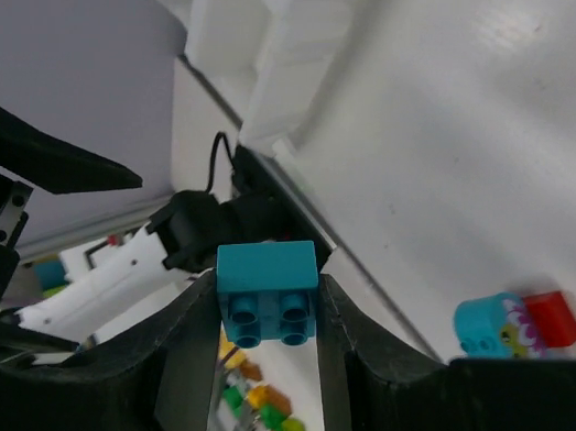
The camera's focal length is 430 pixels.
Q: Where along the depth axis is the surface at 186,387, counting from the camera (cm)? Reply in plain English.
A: In this image, the depth of the surface at 186,387 is roughly 9.2 cm.
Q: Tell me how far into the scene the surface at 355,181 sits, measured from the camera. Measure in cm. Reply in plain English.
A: Measured from the camera, the surface at 355,181 is 42.1 cm away.
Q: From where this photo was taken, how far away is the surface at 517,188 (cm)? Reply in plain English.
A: In this image, the depth of the surface at 517,188 is roughly 28.8 cm.
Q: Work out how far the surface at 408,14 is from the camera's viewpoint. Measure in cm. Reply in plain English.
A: The surface at 408,14 is at a depth of 31.6 cm.
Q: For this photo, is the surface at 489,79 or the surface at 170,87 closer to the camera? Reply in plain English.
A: Measured from the camera, the closer of the surface at 489,79 and the surface at 170,87 is the surface at 489,79.
